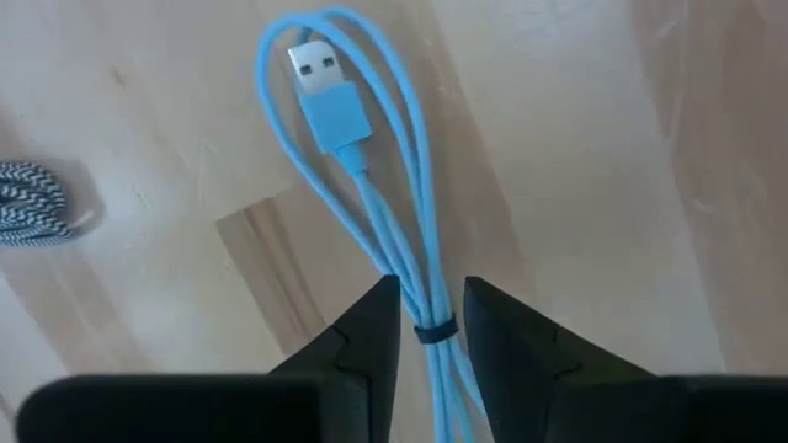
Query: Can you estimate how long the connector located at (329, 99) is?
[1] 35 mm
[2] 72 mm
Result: [1] 35 mm
